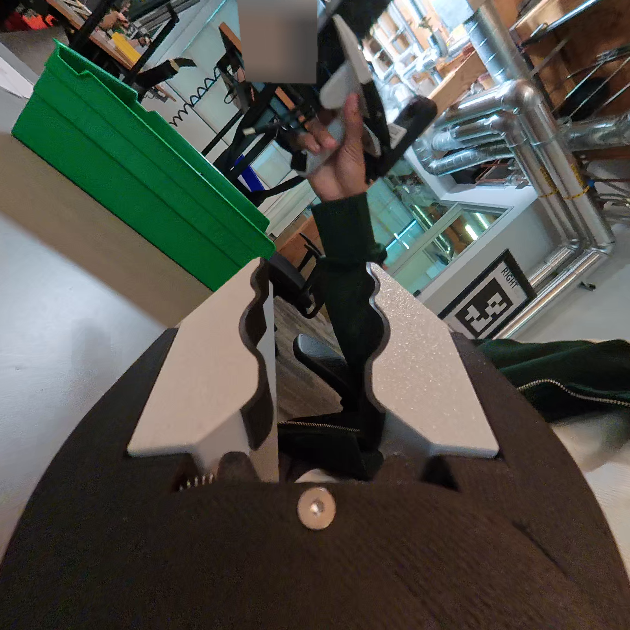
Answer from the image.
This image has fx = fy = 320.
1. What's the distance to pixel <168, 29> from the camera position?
Roughly 120.6 centimeters.
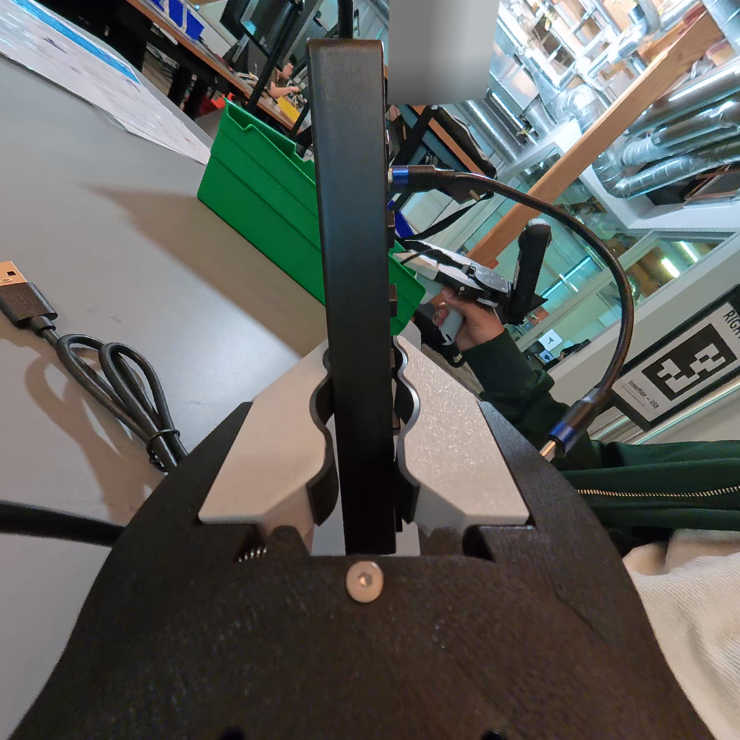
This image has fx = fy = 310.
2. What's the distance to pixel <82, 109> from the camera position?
Roughly 31.6 centimeters.
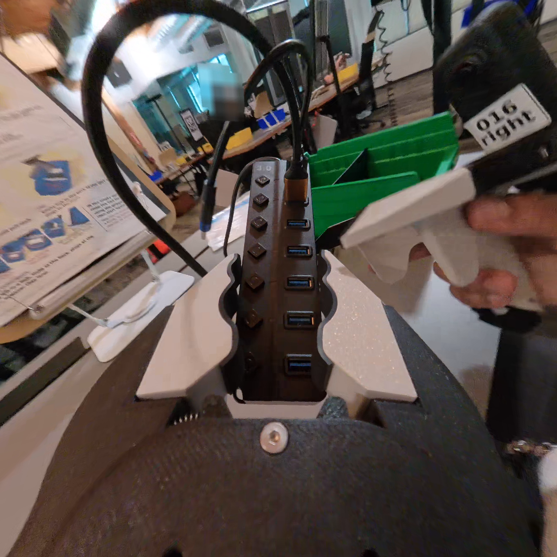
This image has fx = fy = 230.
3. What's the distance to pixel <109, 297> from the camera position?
Roughly 270.3 centimeters.
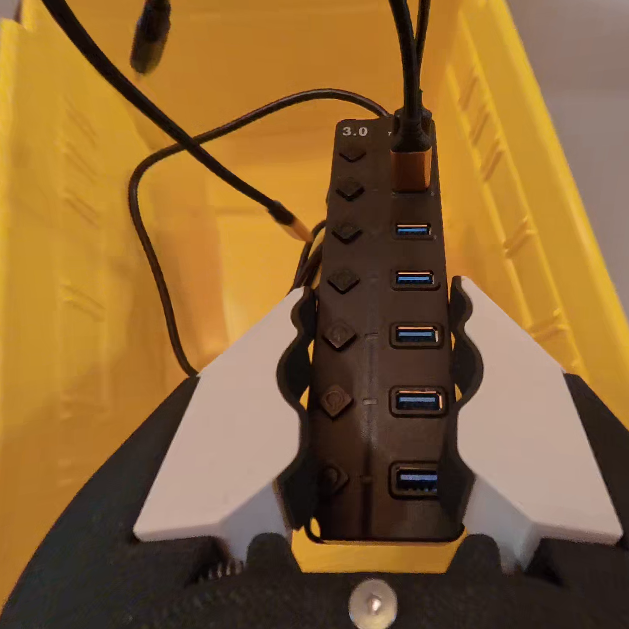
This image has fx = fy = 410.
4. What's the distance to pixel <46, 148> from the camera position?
Roughly 19.0 centimeters.
